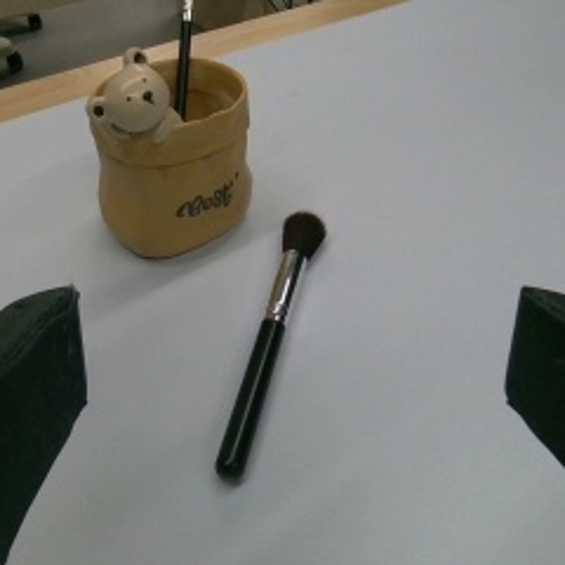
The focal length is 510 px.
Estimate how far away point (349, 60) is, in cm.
44.2
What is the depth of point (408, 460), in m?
0.203
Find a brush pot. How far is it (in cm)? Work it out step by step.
Pixel: (175, 187)
Edge pixels: (100, 168), (245, 150)
Span in the image = √((245 − 100)² + (168 − 150)²) = 146 px
Physical span ≈ 7.3 cm
Distance = focal length × physical span ÷ span in the image = 510 × 7.3 ÷ 146 = 25.5 cm
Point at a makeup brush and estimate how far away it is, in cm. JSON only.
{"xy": [302, 224], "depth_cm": 27.4}
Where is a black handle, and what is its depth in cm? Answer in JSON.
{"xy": [234, 453], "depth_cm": 19.6}
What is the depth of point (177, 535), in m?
0.184
